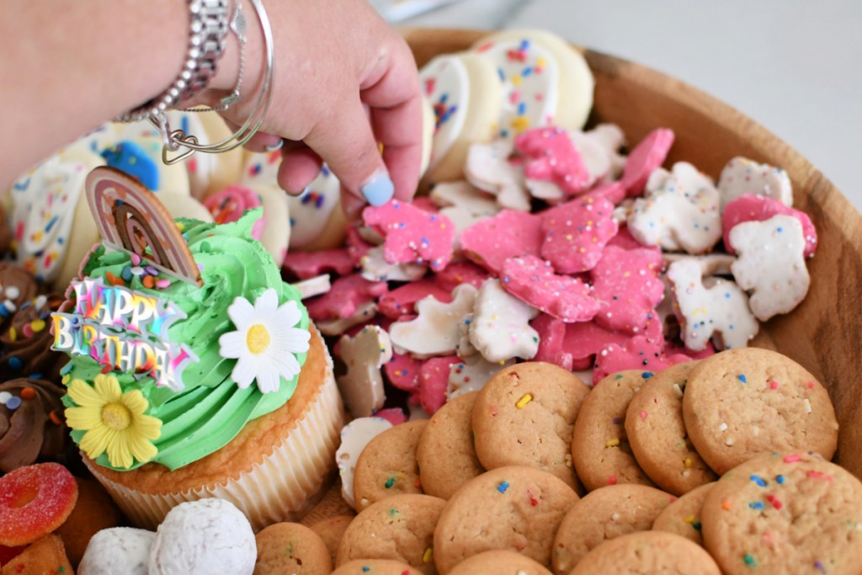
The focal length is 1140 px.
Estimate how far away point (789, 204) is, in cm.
35.3
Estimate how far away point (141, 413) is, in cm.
28.6
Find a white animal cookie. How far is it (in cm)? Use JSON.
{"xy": [770, 263], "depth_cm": 34.2}
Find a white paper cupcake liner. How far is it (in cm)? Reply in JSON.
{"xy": [265, 480], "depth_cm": 31.1}
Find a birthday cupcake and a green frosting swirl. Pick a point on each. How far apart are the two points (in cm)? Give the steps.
Birthday cupcake: pixel (192, 364), depth ≈ 29.4 cm
Green frosting swirl: pixel (200, 332), depth ≈ 29.7 cm
Difference in the image plane ≈ 0.8 cm
Depth difference = 29.7 - 29.4 = 0.3 cm
Distance = √(difference in the image plane² + depth difference²) = √(0.8² + 0.3²) = 0.9 cm
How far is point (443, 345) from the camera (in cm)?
34.4
